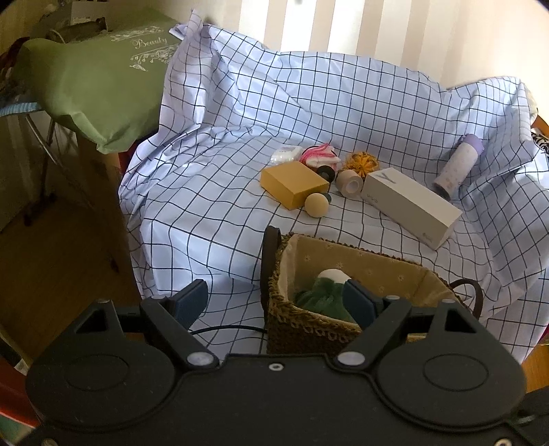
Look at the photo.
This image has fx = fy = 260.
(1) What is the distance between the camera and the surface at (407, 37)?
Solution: 48.9 centimeters
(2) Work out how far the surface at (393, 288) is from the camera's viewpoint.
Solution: 33.2 centimeters
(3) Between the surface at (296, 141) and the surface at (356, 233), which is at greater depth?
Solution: the surface at (296, 141)
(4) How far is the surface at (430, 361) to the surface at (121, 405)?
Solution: 7.6 centimeters
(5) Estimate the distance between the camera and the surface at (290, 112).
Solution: 61.0 centimeters
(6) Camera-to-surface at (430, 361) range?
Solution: 5.1 centimeters
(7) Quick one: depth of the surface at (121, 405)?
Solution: 3.7 centimeters
